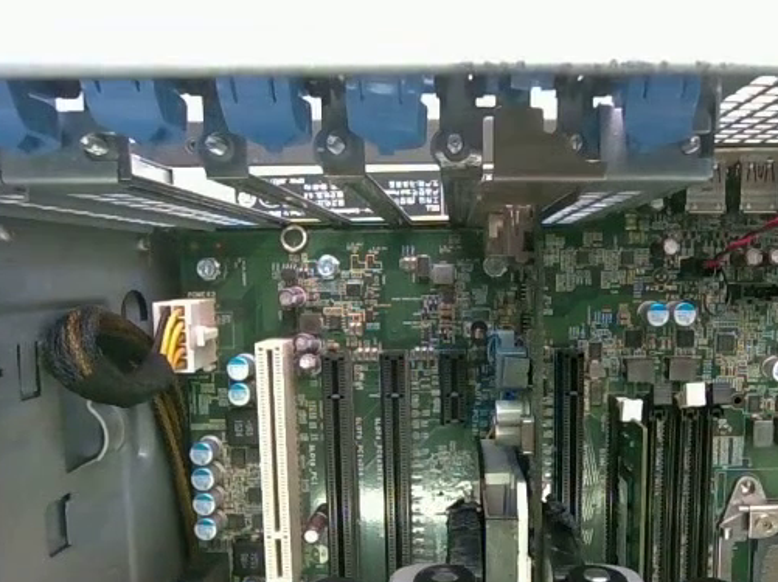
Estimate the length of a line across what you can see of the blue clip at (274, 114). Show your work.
Real size: about 1.3 cm
Opposite edges: (222, 114), (311, 114)
Size in the image = 311 - 222 = 89 px
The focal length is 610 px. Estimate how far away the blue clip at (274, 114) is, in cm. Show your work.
Distance = focal length * real size / size in the image = 610 * 1.3 / 89 = 8.9 cm
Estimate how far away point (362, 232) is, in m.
0.212
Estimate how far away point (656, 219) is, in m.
0.214
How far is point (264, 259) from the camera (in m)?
0.213
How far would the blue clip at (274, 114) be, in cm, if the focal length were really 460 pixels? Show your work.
Distance = focal length * real size / size in the image = 460 * 1.3 / 89 = 6.7 cm
